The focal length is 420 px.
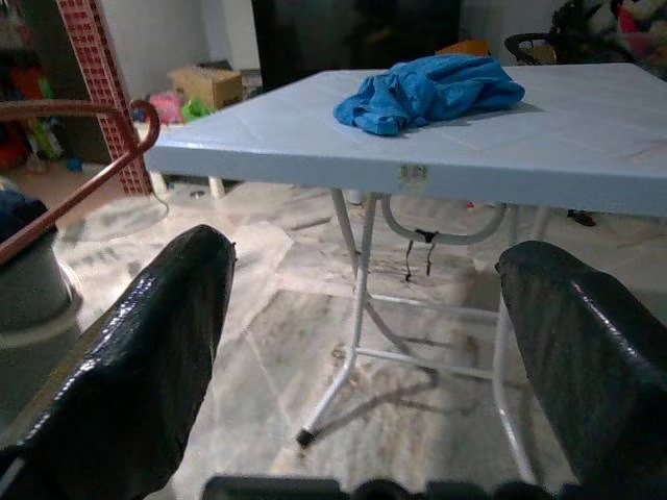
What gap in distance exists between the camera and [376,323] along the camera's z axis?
1.304 meters

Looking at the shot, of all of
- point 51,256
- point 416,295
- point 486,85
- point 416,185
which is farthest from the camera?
point 416,295

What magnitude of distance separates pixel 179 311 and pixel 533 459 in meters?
1.027

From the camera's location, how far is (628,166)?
402mm

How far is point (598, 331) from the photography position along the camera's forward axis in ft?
0.221

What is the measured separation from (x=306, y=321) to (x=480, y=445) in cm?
61.3

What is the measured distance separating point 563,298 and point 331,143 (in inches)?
18.11

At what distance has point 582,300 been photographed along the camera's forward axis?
7.3 cm

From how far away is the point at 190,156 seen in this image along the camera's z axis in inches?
21.03

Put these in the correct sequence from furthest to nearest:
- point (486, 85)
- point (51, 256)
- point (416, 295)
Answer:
point (416, 295) > point (51, 256) > point (486, 85)

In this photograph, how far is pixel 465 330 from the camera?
125.5 cm

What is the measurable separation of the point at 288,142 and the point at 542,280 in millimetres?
474

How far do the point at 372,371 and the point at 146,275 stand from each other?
1128 millimetres

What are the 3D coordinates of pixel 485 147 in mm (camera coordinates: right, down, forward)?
(171, -110, 471)

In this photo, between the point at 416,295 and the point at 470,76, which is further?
the point at 416,295

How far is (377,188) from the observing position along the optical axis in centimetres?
46.0

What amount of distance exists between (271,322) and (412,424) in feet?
1.803

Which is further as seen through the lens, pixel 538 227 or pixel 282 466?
pixel 282 466

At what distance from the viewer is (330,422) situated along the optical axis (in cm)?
101.1

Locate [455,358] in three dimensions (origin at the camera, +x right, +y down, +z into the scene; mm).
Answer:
(341, 311, 1164)

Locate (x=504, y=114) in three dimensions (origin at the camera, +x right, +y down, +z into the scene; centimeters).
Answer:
(24.6, -18.8, 59.9)

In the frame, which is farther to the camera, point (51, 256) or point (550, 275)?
point (51, 256)

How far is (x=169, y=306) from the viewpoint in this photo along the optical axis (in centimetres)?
6.8
